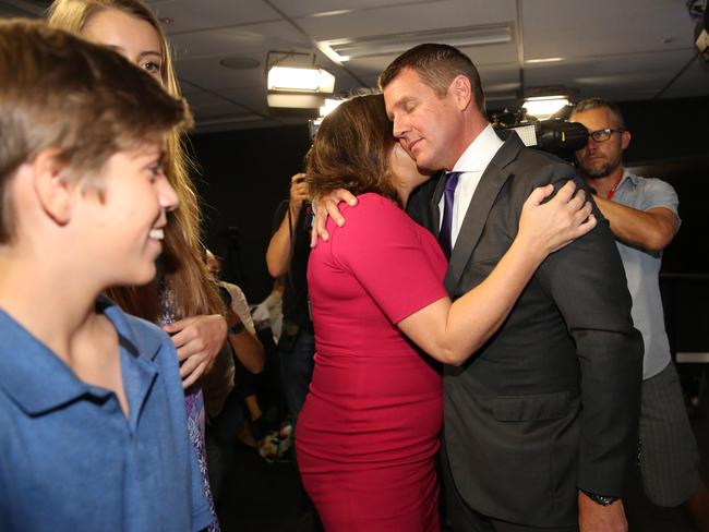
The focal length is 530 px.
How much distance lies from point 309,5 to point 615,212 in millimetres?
2023

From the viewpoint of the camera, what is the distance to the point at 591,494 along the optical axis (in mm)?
1146

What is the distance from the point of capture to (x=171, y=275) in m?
1.06

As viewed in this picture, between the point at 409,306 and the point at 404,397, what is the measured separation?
27 cm

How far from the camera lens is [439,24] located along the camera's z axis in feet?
11.2

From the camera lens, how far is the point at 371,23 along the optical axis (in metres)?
3.33

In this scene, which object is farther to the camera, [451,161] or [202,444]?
[451,161]

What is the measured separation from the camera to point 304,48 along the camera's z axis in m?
3.80

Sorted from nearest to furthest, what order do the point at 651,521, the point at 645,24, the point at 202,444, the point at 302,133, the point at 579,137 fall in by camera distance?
the point at 202,444
the point at 579,137
the point at 651,521
the point at 645,24
the point at 302,133

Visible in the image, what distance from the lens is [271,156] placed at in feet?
24.1

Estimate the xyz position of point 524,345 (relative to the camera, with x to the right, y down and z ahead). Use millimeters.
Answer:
(390, 182, 1213)

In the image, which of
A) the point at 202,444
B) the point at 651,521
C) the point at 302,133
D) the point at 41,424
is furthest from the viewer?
the point at 302,133

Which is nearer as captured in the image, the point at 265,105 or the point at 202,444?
the point at 202,444

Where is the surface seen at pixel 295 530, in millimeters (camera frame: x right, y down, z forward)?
(-318, 1415, 2818)

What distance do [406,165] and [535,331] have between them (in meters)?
0.63

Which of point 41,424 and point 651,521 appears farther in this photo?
point 651,521

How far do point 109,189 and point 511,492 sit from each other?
110 centimetres

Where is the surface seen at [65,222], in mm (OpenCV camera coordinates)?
(-308, -46, 562)

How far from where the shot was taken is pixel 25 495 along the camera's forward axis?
0.56 meters

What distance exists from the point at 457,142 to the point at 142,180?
3.45 feet

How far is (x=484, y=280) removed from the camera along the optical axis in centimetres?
115

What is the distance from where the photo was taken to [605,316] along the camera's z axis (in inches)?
43.1

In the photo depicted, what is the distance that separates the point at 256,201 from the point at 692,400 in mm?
5596
